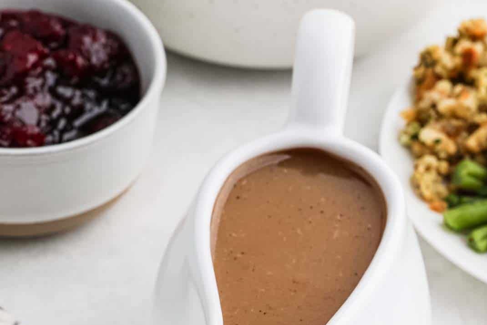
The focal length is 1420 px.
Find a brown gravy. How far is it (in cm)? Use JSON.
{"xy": [287, 261], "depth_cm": 47.5}
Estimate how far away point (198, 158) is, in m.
0.67
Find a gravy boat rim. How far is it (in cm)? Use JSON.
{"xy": [342, 313], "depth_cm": 44.8}
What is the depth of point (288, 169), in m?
0.50
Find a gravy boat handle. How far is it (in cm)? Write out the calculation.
Pixel: (322, 71)
Endpoints: (315, 130), (328, 9)
Apparent size = √((328 − 315)² + (130 − 9)²) = 122 px
True size ≈ 4.2 cm
Depth = focal length × true size ÷ apparent size = 1420 × 4.2 ÷ 122 = 48.9 cm
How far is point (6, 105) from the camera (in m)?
0.58
